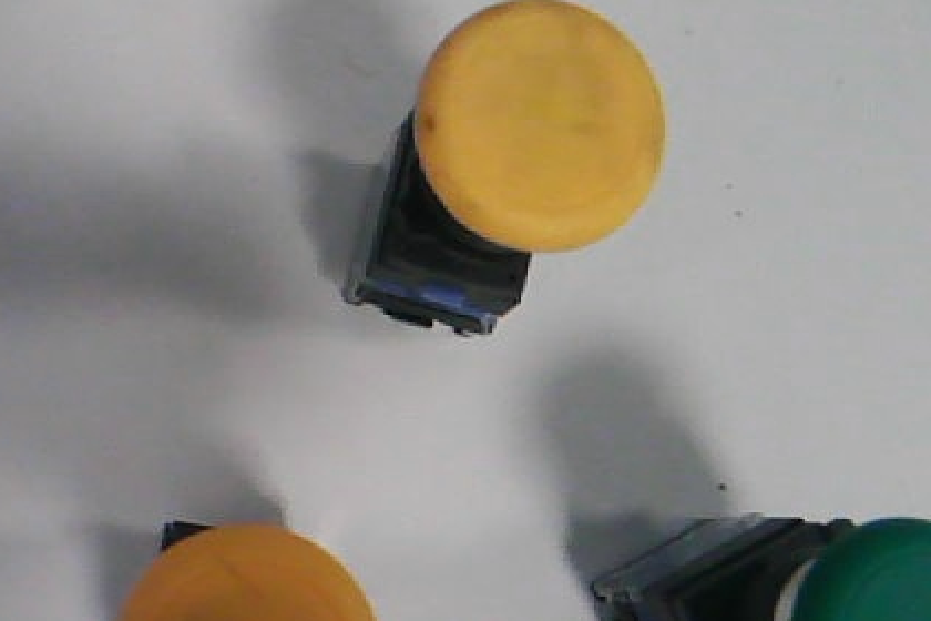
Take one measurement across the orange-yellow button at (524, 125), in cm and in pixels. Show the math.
Physical size ≈ 3.8 cm
Opposite edges: (415, 125), (663, 125)
Size in the image = 663 - 415 = 248 px
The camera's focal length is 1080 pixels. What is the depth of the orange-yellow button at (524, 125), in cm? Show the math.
Depth = focal length · physical size / size in the image = 1080 · 3.8 / 248 = 16.5 cm
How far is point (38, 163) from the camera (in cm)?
23.5
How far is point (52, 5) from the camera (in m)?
0.239
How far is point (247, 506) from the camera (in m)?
0.234
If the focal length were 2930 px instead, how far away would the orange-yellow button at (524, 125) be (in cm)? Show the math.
Depth = focal length · physical size / size in the image = 2930 · 3.8 / 248 = 44.9 cm
